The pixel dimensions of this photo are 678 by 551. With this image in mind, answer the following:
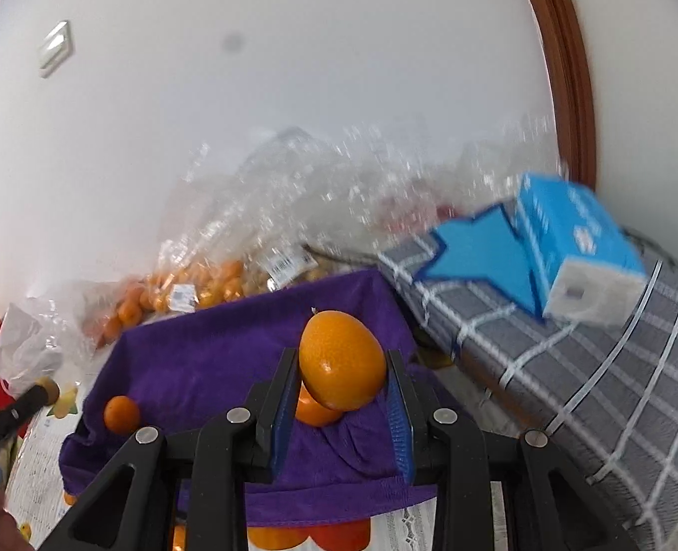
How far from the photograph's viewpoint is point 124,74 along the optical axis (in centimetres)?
30.2

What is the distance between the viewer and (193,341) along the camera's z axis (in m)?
0.310

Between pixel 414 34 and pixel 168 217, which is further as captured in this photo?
pixel 168 217

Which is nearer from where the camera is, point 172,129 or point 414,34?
point 414,34

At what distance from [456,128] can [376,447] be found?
419mm

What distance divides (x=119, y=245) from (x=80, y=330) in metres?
0.180

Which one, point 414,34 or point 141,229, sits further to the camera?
point 141,229

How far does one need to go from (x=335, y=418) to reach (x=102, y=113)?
52.9 cm

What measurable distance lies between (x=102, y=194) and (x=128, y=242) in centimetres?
10.0

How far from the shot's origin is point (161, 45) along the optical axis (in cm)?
29.3

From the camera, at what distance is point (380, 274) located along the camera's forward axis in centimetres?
27.9

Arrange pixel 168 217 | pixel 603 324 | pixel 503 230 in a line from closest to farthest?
pixel 603 324, pixel 503 230, pixel 168 217

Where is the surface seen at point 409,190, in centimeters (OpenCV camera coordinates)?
(8.9, -10.7, 37.1)

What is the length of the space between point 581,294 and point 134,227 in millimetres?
582

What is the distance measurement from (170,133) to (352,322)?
41.9 cm

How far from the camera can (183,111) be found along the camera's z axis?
0.352 meters

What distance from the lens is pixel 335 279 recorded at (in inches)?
11.55

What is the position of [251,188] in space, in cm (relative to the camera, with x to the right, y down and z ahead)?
(-12.0, -11.9, 39.6)

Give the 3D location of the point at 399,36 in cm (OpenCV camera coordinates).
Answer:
(8.3, -33.0, 32.3)

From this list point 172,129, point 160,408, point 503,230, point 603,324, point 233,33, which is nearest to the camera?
point 603,324

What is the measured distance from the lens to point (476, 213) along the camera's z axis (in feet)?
0.988

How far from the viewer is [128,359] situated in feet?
0.980

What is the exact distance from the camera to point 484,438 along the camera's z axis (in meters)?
0.063
